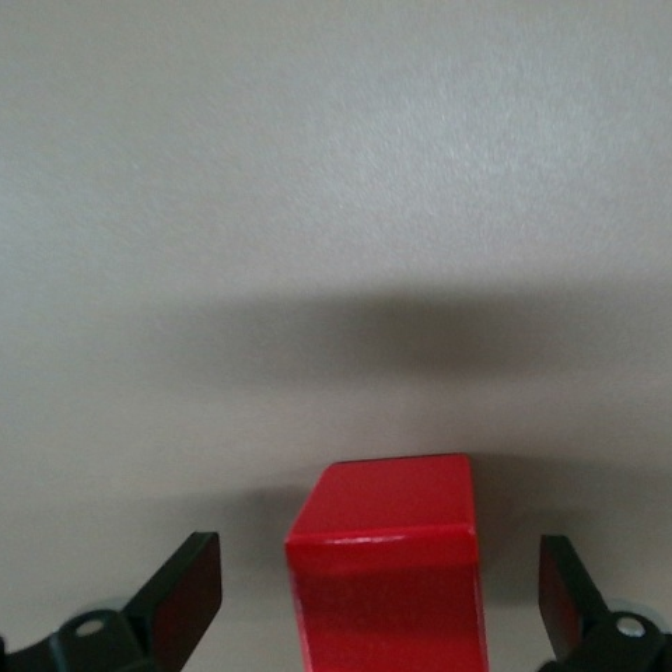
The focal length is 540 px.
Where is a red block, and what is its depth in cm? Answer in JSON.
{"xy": [381, 539], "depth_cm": 13.6}
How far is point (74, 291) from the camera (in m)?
0.177
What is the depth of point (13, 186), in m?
0.172
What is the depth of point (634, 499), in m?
0.180
